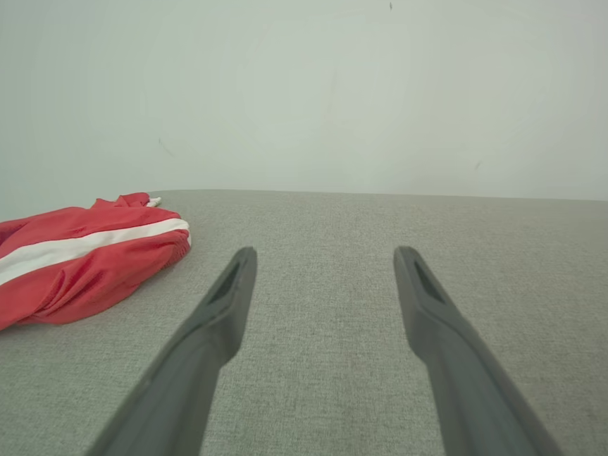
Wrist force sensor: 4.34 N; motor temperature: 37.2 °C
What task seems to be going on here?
The robot may be getting ready to pick up or fold some cloth, though it hasn't grasped anything yet.
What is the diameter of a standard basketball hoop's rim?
18 inches, about 46 cm
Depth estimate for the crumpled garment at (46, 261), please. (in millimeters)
About 273 mm
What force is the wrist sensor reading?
The wrist force sensor reads 4.34 N.
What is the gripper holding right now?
Nothing, it is open and empty.
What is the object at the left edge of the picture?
It is a crumpled piece of red fabric with a white stripe, probably a garment.
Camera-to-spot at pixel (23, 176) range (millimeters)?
About 724 mm
